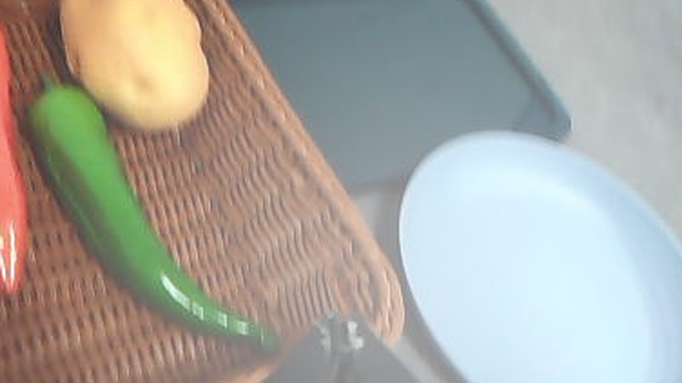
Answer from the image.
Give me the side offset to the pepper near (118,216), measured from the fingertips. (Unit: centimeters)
Around 9.5 cm left.
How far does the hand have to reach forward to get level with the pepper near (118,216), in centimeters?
21.1 cm ahead.
